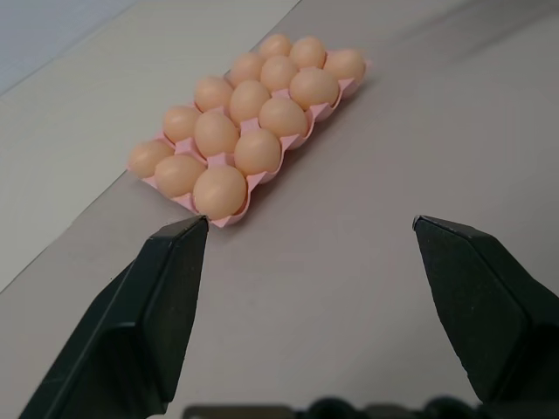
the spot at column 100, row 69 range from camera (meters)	0.52
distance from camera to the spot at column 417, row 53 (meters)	0.36
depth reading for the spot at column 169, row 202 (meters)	0.32
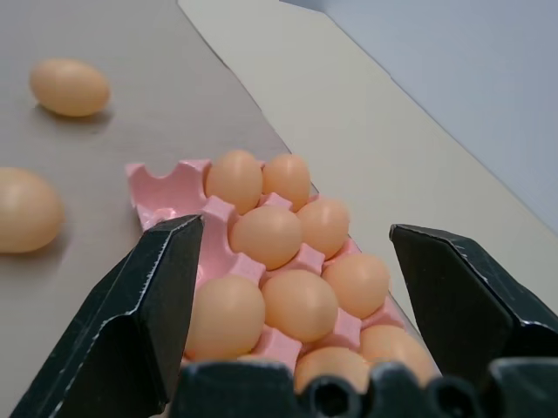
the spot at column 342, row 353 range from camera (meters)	0.17
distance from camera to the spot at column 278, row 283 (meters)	0.18
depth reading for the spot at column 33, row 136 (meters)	0.22
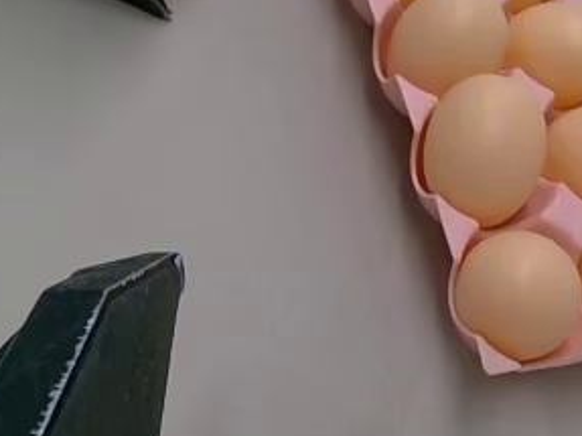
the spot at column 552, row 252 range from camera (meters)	0.23
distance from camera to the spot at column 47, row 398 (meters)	0.06
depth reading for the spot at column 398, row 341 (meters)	0.25
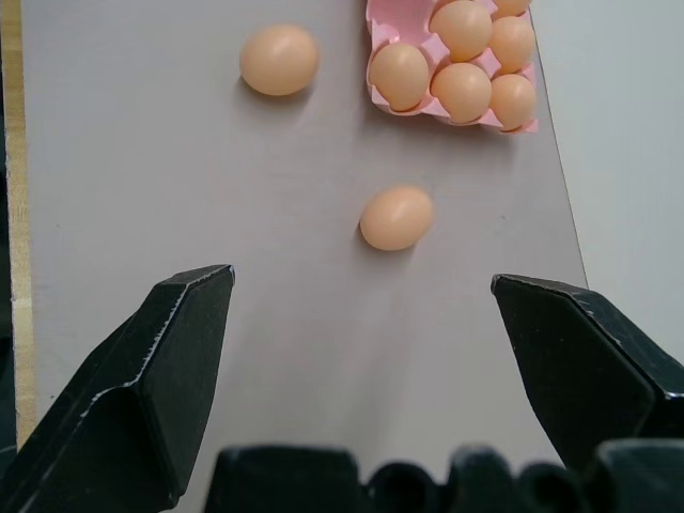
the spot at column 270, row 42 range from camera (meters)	0.24
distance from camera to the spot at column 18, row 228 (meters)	0.20
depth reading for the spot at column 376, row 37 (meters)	0.27
